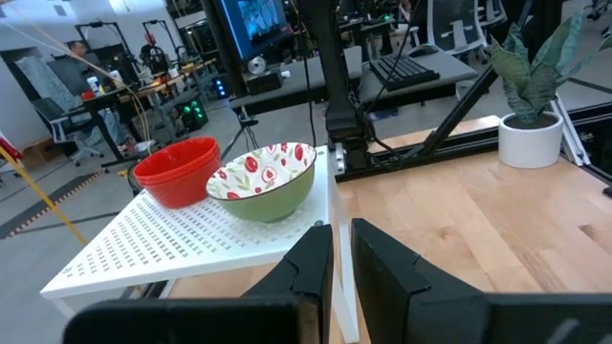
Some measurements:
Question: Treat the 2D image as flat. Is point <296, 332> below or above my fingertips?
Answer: below

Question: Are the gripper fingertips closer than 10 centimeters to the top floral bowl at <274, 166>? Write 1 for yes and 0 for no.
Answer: 0

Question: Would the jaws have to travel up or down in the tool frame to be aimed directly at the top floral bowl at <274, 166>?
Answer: down

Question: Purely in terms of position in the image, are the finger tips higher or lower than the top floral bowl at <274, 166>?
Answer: lower

